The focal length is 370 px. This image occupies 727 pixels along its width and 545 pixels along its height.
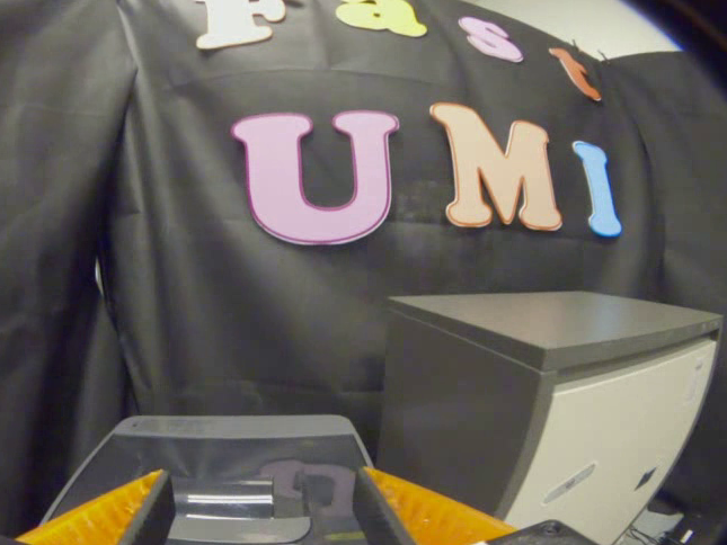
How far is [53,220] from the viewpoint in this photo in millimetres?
407

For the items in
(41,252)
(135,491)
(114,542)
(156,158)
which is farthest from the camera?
(156,158)

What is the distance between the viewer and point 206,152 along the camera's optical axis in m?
0.60

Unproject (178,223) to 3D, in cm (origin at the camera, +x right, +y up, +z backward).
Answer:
(-31.8, 11.0, -59.2)

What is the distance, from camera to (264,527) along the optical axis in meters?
0.26

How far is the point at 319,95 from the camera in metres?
0.64

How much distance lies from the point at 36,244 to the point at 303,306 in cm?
45.9

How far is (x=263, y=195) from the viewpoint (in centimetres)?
62.5

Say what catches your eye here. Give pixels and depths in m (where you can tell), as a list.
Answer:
- lid [225,461]
- cabinet [552,404]
- booth wall [214,301]: 0.616 m

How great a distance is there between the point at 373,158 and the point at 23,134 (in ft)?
1.93

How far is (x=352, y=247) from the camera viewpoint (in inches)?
26.01

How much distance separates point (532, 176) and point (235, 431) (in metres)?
0.81

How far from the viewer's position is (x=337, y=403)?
660 mm

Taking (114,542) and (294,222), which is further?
(294,222)

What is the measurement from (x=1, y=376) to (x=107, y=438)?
0.625ft

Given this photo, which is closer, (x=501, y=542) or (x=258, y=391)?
(x=501, y=542)

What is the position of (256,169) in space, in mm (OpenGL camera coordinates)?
(-179, 217, -620)

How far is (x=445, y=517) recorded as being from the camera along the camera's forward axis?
0.308 feet
